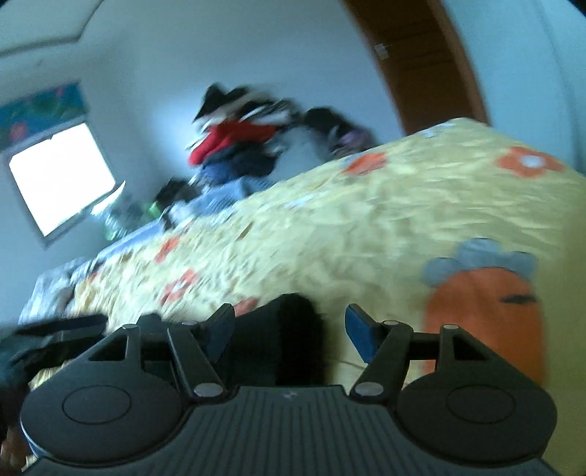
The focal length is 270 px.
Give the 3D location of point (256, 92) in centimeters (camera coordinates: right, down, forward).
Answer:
(-29.9, -134.5, 212.5)

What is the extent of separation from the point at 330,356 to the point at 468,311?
107mm

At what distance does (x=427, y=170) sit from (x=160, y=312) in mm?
478

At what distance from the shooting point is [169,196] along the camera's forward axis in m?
2.681

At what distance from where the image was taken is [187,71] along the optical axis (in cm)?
218.0

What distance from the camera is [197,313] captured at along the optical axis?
35.4 cm

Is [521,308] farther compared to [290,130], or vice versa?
[290,130]

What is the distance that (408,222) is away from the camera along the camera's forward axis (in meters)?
0.294

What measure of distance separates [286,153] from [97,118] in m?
2.338

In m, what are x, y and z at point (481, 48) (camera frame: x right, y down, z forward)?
(0.777, -0.808, 0.689)

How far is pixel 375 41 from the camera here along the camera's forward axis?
1.688 m

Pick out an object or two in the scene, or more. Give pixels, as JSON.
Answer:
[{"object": "pants", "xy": [289, 322]}]

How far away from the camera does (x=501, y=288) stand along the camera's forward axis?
0.157 m

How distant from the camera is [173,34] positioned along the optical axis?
6.443ft

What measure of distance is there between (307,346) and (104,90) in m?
3.751

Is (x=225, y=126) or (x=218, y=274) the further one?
(x=225, y=126)

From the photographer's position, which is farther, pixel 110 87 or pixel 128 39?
pixel 110 87

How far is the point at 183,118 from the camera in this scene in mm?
2475
